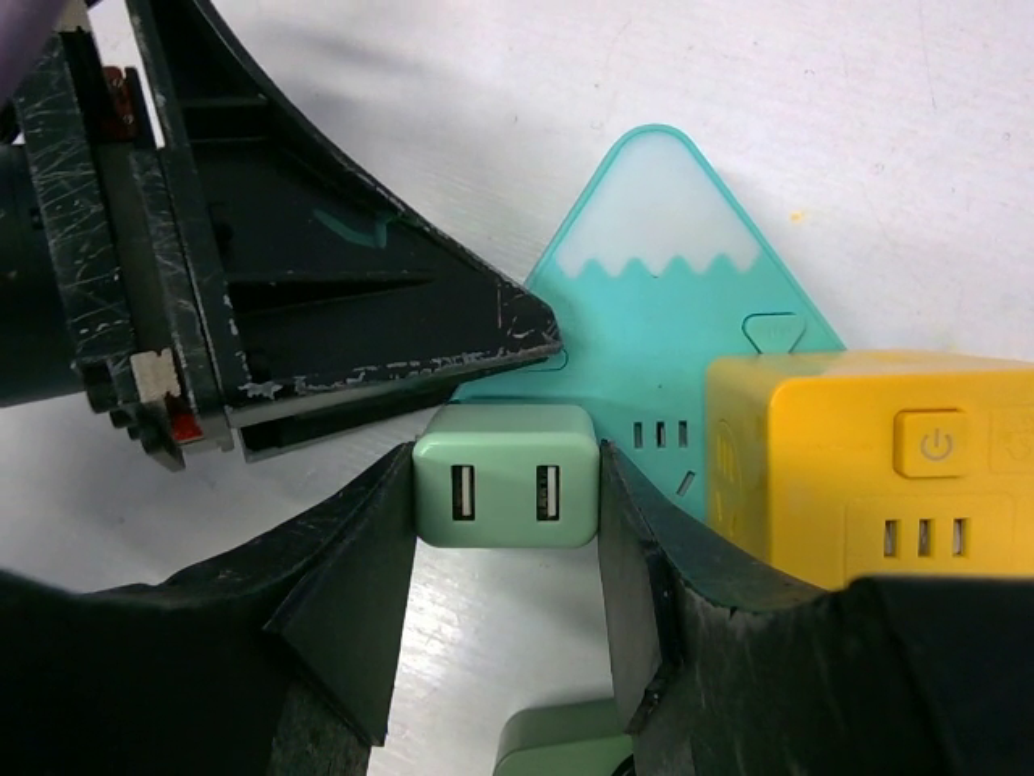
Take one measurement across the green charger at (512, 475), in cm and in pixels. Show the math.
Actual size ≈ 3.9 cm
Opposite edges: (414, 475), (596, 475)
Size in pixels = 596 - 414 = 182 px
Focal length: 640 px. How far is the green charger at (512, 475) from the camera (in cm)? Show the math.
Distance from the camera = focal length * actual size / size in pixels = 640 * 3.9 / 182 = 13.7 cm
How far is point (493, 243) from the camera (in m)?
0.225
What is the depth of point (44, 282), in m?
0.124
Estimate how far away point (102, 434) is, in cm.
22.8
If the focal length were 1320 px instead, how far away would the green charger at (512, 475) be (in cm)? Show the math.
Distance from the camera = focal length * actual size / size in pixels = 1320 * 3.9 / 182 = 28.3 cm
